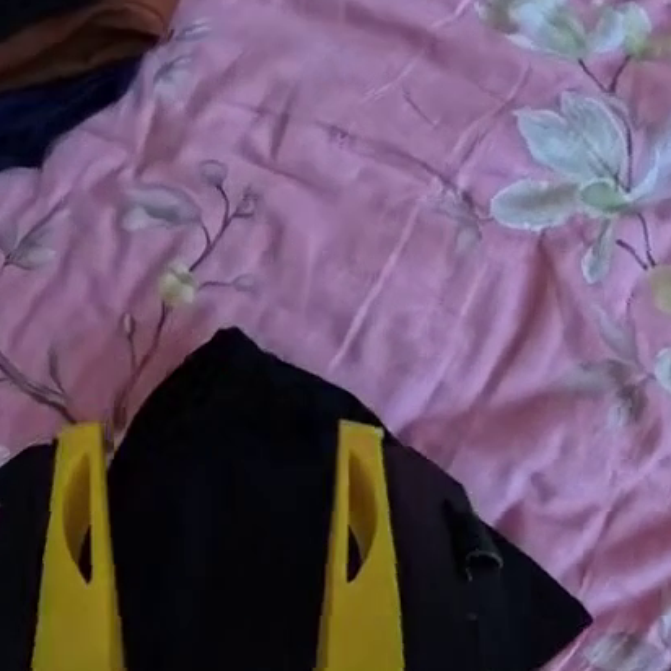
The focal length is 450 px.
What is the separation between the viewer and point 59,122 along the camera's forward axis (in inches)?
14.81

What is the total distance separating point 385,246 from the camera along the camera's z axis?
31.7 centimetres

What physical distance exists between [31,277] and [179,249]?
5.66 inches

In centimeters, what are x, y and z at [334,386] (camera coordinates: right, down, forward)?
(0.0, 3.2, 28.8)

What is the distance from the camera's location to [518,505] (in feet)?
0.906

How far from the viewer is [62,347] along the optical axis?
0.316 meters

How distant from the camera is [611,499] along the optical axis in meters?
0.274

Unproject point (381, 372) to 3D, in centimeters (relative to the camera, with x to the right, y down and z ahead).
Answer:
(3.0, 2.3, 29.9)

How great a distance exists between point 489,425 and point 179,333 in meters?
0.220

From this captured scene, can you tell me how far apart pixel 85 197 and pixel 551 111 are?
1.270ft

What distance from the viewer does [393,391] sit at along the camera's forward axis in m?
0.296

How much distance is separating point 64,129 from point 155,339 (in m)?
0.259

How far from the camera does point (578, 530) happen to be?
0.271 metres

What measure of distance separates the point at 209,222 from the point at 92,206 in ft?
0.383

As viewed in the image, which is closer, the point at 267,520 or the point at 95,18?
the point at 267,520

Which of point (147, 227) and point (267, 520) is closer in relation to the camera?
point (267, 520)

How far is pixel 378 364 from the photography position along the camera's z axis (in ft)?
0.984

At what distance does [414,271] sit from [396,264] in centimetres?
1.3

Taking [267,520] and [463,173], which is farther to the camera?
[463,173]

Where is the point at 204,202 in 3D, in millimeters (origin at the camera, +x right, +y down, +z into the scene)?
(-96, -105, 336)

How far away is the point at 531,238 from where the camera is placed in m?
0.313
